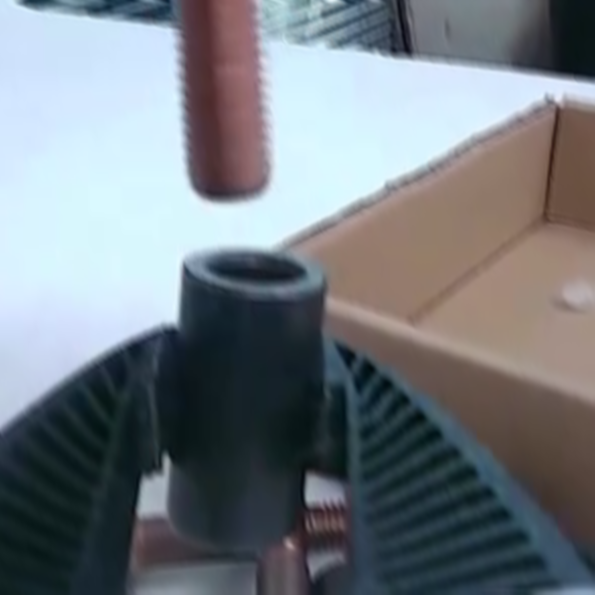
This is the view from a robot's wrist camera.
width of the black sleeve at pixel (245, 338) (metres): 0.02
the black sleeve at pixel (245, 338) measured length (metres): 0.04
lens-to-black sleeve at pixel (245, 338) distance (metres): 0.12
